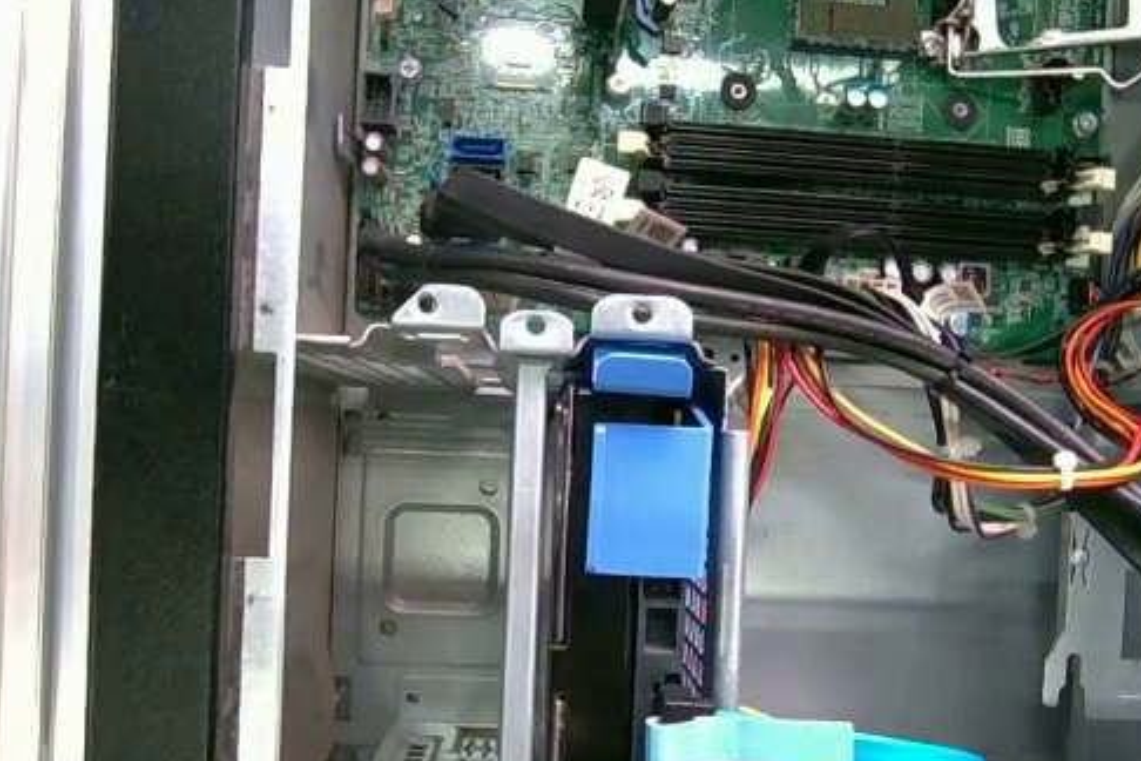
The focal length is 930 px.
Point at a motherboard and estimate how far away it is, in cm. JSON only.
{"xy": [712, 38], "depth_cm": 30.1}
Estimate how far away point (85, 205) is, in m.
0.302
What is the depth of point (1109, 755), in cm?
29.7
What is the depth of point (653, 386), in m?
0.158
